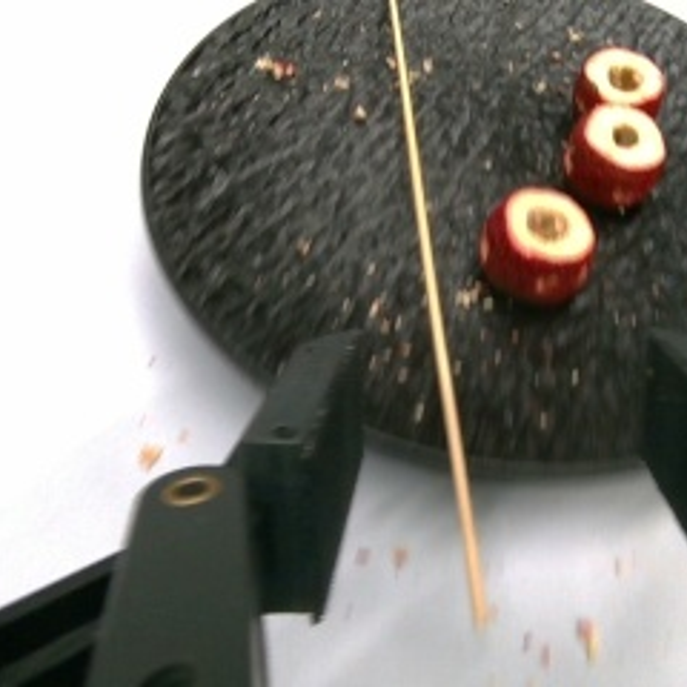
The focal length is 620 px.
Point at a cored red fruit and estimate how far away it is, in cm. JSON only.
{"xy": [536, 239], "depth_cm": 16.3}
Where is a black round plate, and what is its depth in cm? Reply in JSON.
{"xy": [276, 176], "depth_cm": 18.3}
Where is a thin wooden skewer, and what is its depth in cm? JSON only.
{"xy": [399, 35], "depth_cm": 22.3}
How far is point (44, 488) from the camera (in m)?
0.143
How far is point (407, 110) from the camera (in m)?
0.207
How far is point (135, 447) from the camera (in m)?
0.151
